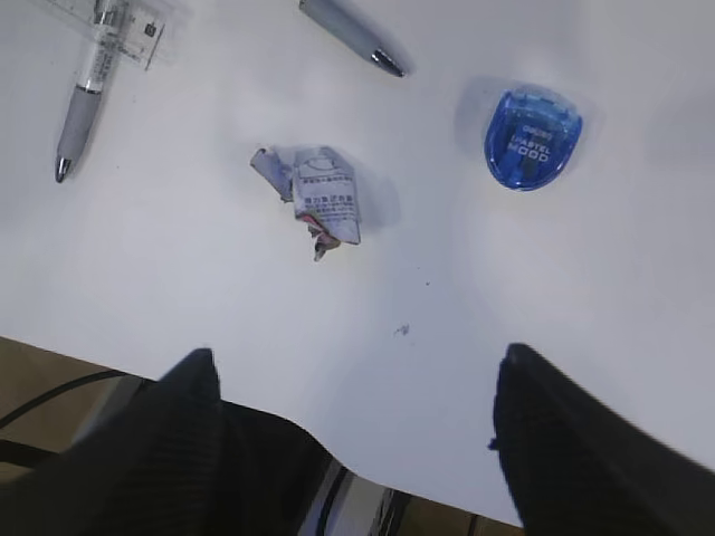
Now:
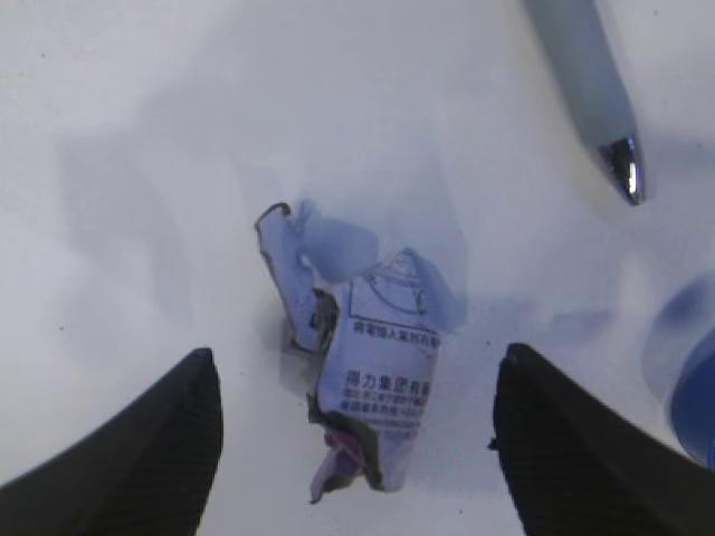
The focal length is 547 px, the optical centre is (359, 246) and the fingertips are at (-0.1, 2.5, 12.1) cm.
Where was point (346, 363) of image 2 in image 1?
[303, 196]
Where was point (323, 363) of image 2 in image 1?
[293, 199]
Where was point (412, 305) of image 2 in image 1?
[330, 166]
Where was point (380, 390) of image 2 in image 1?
[323, 202]
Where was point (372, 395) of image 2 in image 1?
[320, 205]
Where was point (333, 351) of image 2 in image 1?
[295, 193]
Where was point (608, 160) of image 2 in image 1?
[378, 60]
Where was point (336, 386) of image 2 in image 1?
[301, 205]
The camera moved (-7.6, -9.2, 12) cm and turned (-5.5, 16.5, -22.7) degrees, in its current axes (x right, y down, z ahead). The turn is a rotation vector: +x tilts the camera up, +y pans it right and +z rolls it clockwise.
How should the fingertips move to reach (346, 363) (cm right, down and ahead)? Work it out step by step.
In image 1: (303, 196)
Lens distortion: small
With the camera's turn undone = (303, 196) rotated by (5.5, -16.5, 22.7) degrees = (174, 86)
Disparity in y = 86 - 363 = -277 px
Pixels from centre = 86 - 246 = -160 px
Depth = (focal length * move down - pixels from centre * move ahead) / disparity = (547 * (-9.2) - (-160) * 12) / (-277) = (-5032.4 - (-1920)) / (-277) = -3112.4 / (-277) = 11.2 cm
Right of the camera = (x - centre x) * depth / focal length = (346 - 359) * 11.2 / 547 = -0.3 cm
Down from the camera = (y - centre y) * depth / focal length = (363 - 246) * 11.2 / 547 = 2.4 cm
Offset = (right, down, depth) - fingertips = (-0.3, 2.4, 11.2) - (-0.1, 2.5, 12.1) = (-0.2, -0.1, -0.9) cm
Between the fingers? yes
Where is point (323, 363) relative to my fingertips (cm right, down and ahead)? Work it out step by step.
In image 1: (293, 199)
Lens distortion: small
With the camera's turn undone = (293, 199) rotated by (5.5, -16.5, 22.7) degrees = (162, 84)
Disparity in y = 84 - 363 = -279 px
Pixels from centre = 84 - 246 = -162 px
Depth = (focal length * move down - pixels from centre * move ahead) / disparity = (547 * (-9.2) - (-162) * 12) / (-279) = (-5032.4 - (-1944)) / (-279) = -3088.4 / (-279) = 11.1 cm
Right of the camera = (x - centre x) * depth / focal length = (323 - 359) * 11.1 / 547 = -0.7 cm
Down from the camera = (y - centre y) * depth / focal length = (363 - 246) * 11.1 / 547 = 2.4 cm
Offset = (right, down, depth) - fingertips = (-0.7, 2.4, 11.1) - (-0.1, 2.5, 12.1) = (-0.6, -0.1, -1.0) cm
Between the fingers? yes
